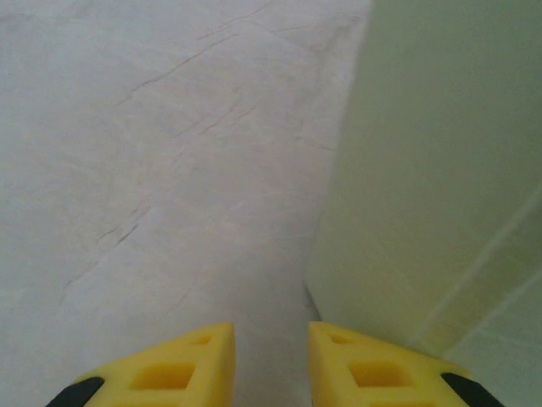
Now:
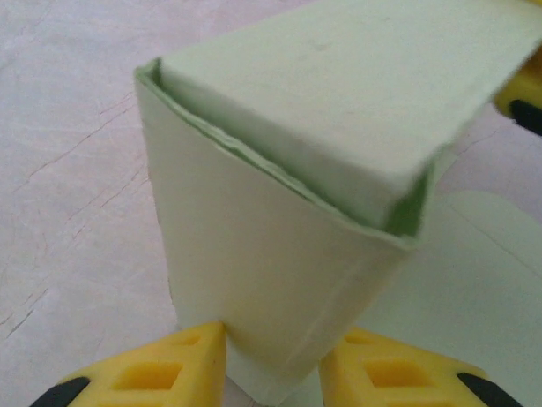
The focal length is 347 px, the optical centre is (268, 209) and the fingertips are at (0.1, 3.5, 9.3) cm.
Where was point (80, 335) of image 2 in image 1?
[184, 257]
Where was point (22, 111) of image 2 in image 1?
[121, 24]
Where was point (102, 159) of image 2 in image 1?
[202, 86]
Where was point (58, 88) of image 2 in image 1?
[156, 6]
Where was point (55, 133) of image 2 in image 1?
[155, 52]
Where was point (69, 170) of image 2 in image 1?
[169, 92]
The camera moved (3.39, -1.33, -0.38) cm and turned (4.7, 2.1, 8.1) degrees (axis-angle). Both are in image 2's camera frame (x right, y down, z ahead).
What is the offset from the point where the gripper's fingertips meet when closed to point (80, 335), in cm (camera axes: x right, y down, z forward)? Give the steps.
Same point in image 1: (184, 257)
Lens distortion: small
Corrected for the turn = (184, 257) rotated by (-4.7, -2.1, -8.1) degrees = (179, 300)
Shift in x = 179 − 80 = 99 px
Pixels from centre = 179 − 268 = -89 px
Depth = (focal length × move right − pixels from centre × move ahead) / shift = (347 × 3.39 − (-89) × (-0.38)) / 99 = (1176.33 − 33.82) / 99 = 1142.51 / 99 = 11.5 cm
Right of the camera = (x − centre x) × depth / focal length = (80 − 268) × 11.5 / 347 = -6.2 cm
Down from the camera = (y − centre y) × depth / focal length = (335 − 209) × 11.5 / 347 = 4.2 cm
From the fingertips = (right, down, depth) − fingertips = (-6.2, 4.2, 11.5) − (0.1, 3.5, 9.3) = (-6.3, 0.7, 2.2) cm
Is that point where the fingertips would close? no
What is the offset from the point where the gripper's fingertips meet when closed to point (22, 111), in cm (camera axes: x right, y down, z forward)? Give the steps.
Same point in image 1: (121, 24)
Lens distortion: small
Corrected for the turn = (121, 24) rotated by (-4.7, -2.1, -8.1) degrees = (89, 79)
Shift in x = 89 − 22 = 67 px
Pixels from centre = 89 − 268 = -179 px
Depth = (focal length × move right − pixels from centre × move ahead) / shift = (347 × 3.39 − (-179) × (-0.38)) / 67 = (1176.33 − 68.02) / 67 = 1108.31 / 67 = 16.5 cm
Right of the camera = (x − centre x) × depth / focal length = (22 − 268) × 16.5 / 347 = -11.7 cm
Down from the camera = (y − centre y) × depth / focal length = (111 − 209) × 16.5 / 347 = -4.7 cm
From the fingertips = (right, down, depth) − fingertips = (-11.7, -4.7, 16.5) − (0.1, 3.5, 9.3) = (-11.8, -8.2, 7.2) cm
Is that point where the fingertips would close? no
